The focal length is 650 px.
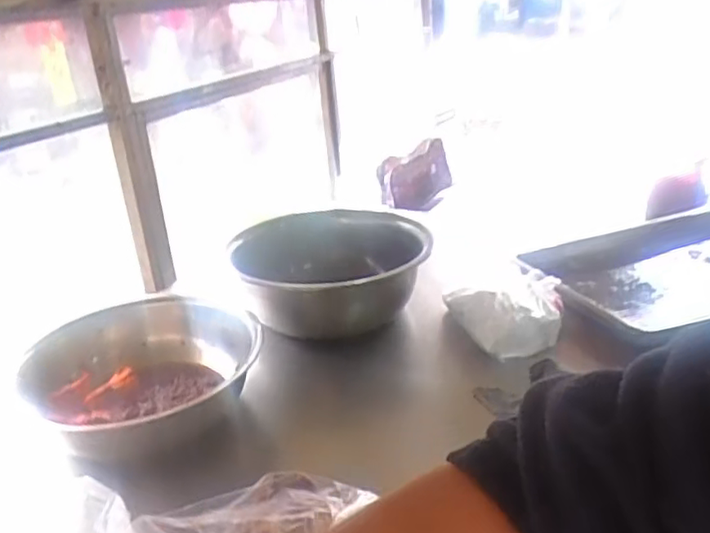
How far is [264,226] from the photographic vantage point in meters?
1.460

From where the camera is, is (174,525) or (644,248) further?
(644,248)

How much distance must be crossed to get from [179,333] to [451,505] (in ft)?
2.968

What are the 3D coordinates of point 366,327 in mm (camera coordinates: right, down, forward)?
(22, 120, 1284)

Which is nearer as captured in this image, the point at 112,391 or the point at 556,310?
the point at 112,391

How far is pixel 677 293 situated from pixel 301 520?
3.388 ft

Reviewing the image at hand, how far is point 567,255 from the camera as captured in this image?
1.370 m

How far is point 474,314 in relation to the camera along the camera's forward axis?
1.097 m

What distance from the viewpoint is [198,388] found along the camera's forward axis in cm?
103.6

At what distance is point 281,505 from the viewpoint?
2.135 ft

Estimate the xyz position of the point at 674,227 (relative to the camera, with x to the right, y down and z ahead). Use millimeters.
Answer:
(761, -93, 1593)

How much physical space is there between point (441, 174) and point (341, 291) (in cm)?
152.1

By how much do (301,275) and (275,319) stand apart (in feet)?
0.975

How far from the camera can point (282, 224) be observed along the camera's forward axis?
4.822 feet

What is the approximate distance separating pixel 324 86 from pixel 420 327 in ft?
5.290

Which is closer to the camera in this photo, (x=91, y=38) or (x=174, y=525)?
(x=174, y=525)

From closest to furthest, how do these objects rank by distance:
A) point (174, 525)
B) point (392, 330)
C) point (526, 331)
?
point (174, 525) → point (526, 331) → point (392, 330)

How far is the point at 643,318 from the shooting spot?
49.94 inches

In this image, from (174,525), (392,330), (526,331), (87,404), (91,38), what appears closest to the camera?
(174,525)

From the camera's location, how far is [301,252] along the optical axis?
1493mm

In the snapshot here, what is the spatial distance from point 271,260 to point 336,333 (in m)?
0.321

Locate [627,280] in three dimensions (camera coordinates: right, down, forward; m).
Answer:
(0.558, 0.029, 1.365)
